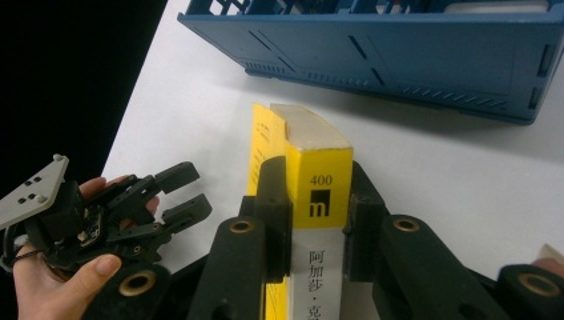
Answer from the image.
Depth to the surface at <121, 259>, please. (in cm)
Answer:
~22.9 centimetres
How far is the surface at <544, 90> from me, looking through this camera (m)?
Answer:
~0.132 metres
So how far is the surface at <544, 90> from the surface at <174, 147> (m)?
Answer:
~0.351 metres
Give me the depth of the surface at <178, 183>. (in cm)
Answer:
~30.2 centimetres
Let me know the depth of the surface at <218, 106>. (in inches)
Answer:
~13.3 inches
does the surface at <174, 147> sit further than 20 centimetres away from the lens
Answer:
yes
